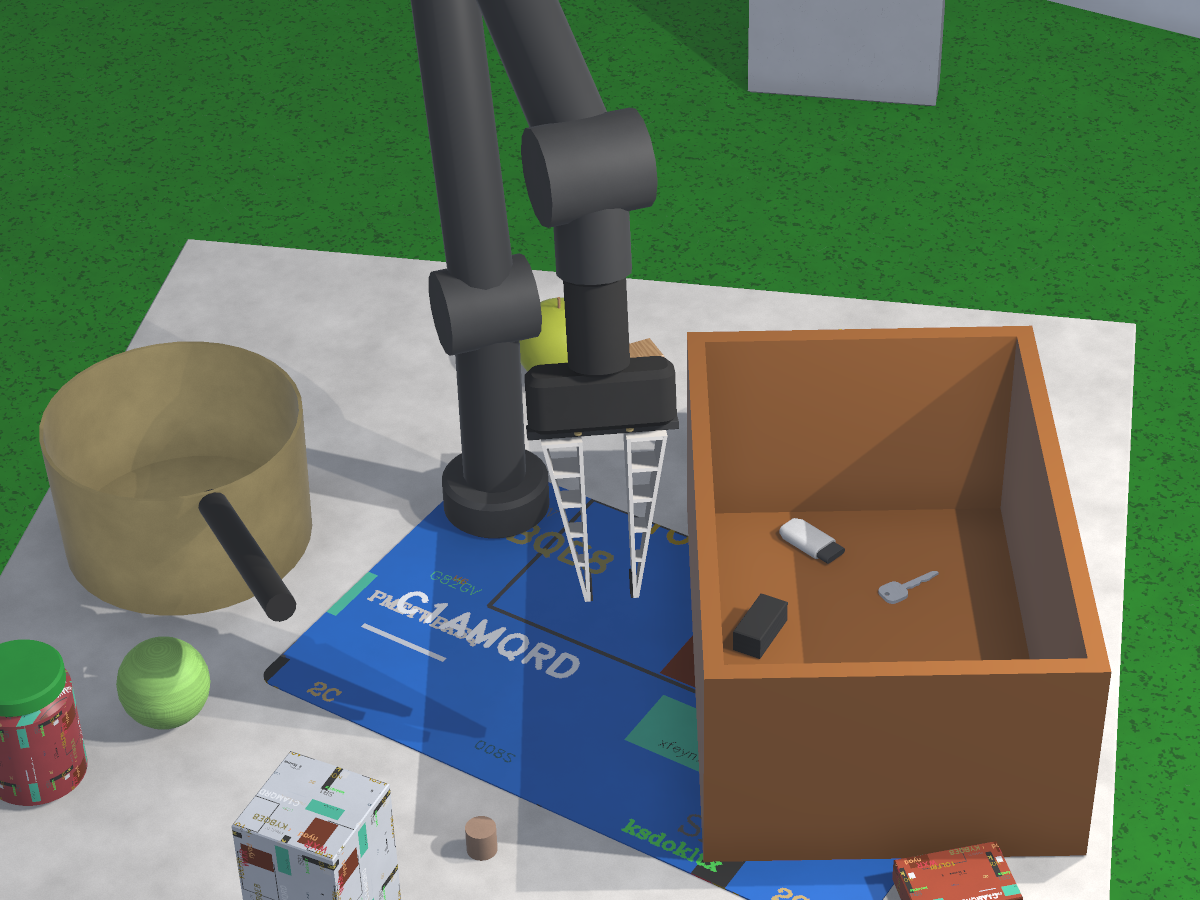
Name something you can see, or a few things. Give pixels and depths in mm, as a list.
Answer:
- cylinder (481, 838): 1768 mm
- key (900, 590): 1979 mm

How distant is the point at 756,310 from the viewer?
228.4 cm

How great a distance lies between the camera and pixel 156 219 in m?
3.869

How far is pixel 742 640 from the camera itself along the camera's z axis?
1.923 m

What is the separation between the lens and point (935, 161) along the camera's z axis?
3949mm

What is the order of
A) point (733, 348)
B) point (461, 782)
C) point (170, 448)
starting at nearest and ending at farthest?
point (461, 782), point (733, 348), point (170, 448)

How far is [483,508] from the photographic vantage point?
79.72 inches

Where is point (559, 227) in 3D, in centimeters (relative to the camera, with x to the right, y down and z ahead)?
(-2.6, -14.1, 164.9)

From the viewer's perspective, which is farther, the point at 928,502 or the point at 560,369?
the point at 928,502

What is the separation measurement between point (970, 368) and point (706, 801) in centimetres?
43.2

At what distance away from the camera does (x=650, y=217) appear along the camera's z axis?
3.845 meters

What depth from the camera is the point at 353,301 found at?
2308mm

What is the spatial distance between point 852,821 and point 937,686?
0.133 m

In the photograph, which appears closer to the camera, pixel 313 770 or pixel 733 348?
pixel 313 770

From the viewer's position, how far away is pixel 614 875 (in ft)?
5.801

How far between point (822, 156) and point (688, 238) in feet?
0.991

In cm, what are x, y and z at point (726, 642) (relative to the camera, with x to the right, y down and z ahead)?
(9.4, 14.3, 194.2)

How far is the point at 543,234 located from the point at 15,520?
0.918 meters
